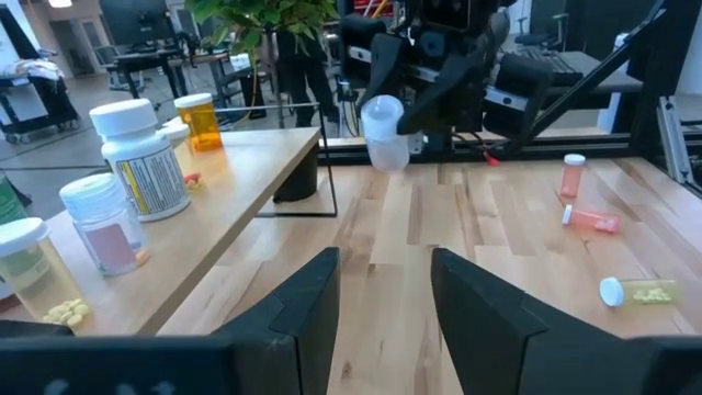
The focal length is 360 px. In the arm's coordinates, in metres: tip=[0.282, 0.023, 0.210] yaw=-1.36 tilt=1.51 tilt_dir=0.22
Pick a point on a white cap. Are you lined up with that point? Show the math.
White cap: pixel (123, 116)
Spot straight below the gripper: below the image
Gap right in the image: about -0.179 m
Gap up in the image: about 0.170 m
Image right, in the arm's axes = (cos(yaw), sin(yaw)) = (cos(-1.36), sin(-1.36)) = (0.209, -0.978)
Image up, in the arm's axes = (-sin(yaw), cos(yaw)) = (0.978, 0.209)
Move = gap right * image right + gap up * image up = -0.179 * (0.209, -0.978) + 0.170 * (0.978, 0.209) = (0.129, 0.211) m
New position = tip + move = (0.282, 0.023) + (0.129, 0.211) = (0.411, 0.234) m
Distance to move = sqrt(0.129^2 + 0.211^2) = 0.247 m
Lined up (within 0.02 m)? 0.247 >= 0.02, so no
